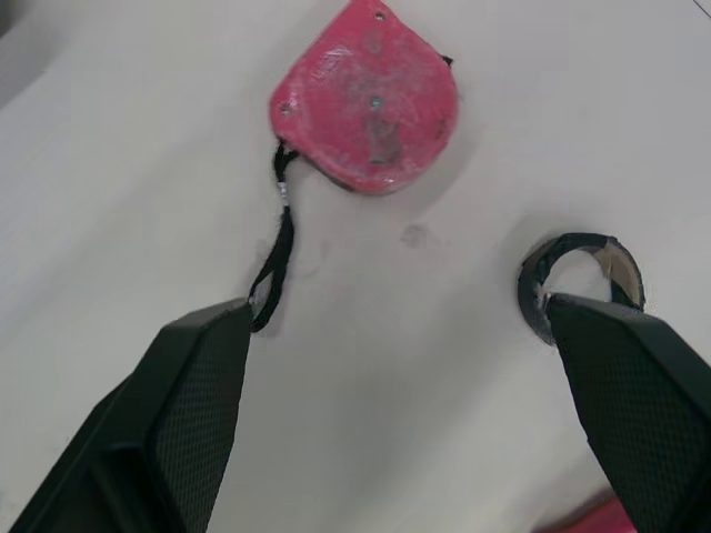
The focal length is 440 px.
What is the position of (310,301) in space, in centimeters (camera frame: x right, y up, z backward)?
(-1.7, -1.1, -15.6)

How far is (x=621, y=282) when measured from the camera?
160 mm

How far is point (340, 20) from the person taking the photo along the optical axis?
14.8 centimetres

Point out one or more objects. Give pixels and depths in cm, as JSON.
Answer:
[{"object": "black tape roll", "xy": [530, 294], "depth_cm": 15.6}]

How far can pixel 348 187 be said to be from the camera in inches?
6.31

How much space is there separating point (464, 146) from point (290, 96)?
0.066 metres

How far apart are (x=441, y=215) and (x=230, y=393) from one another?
104 mm

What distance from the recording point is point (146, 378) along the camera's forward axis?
6.4 centimetres

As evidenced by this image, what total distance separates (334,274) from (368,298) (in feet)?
0.048

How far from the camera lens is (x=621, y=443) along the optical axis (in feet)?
0.242

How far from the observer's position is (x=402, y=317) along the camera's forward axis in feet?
0.516

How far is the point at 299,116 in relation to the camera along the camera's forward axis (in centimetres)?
14.6

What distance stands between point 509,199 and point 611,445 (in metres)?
0.104

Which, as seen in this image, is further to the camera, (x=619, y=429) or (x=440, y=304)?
(x=440, y=304)

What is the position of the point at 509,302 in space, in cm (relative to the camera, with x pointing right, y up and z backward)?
(5.5, -1.2, -16.0)

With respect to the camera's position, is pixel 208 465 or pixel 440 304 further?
pixel 440 304

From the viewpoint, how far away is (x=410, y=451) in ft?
0.492
